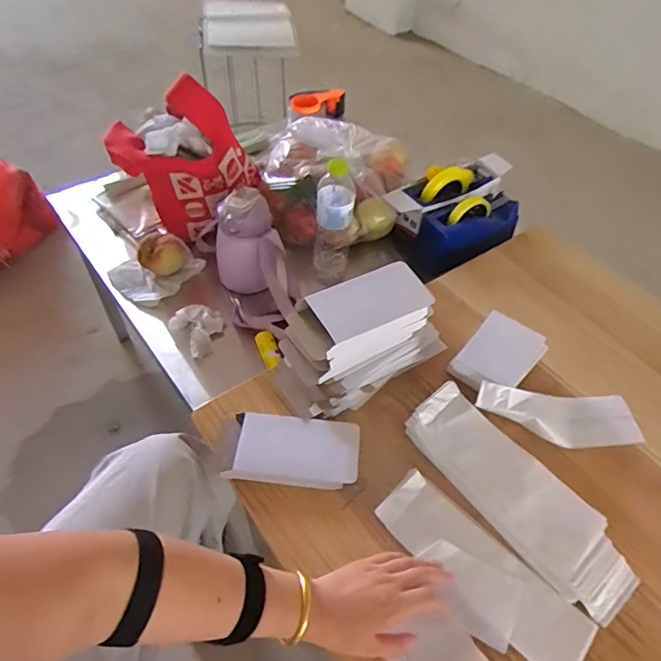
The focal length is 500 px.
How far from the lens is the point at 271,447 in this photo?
0.644 meters

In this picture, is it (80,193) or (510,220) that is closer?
(510,220)

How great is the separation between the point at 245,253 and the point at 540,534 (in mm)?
641

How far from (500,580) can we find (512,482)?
0.117 m

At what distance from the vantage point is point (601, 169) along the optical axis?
1.577m

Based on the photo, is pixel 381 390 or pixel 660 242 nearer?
pixel 381 390

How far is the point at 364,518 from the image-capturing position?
0.607 m

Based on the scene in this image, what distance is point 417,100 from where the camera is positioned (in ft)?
6.842

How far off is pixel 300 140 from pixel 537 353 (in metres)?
0.657

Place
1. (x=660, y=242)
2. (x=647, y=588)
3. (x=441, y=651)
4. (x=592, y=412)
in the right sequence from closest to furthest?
(x=441, y=651) < (x=647, y=588) < (x=592, y=412) < (x=660, y=242)

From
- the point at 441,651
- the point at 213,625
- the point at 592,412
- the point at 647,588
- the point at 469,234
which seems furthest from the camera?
the point at 469,234

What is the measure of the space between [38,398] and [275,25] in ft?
5.693

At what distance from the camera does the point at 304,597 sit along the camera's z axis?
47.1 centimetres

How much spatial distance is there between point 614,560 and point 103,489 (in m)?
0.610

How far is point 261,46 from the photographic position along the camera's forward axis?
7.042 ft

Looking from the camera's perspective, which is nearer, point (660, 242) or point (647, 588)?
point (647, 588)

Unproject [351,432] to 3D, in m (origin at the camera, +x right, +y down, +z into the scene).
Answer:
(0.028, 0.136, 0.658)

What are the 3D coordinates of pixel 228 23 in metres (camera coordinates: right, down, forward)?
(-0.441, -1.324, 2.146)

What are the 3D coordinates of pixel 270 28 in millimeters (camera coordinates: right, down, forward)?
(-259, -1295, 2136)

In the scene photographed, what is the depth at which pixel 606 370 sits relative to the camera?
77.3 centimetres

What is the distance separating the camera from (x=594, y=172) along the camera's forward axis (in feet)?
5.138

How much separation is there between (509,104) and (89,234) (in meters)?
1.712

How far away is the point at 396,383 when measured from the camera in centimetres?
75.8
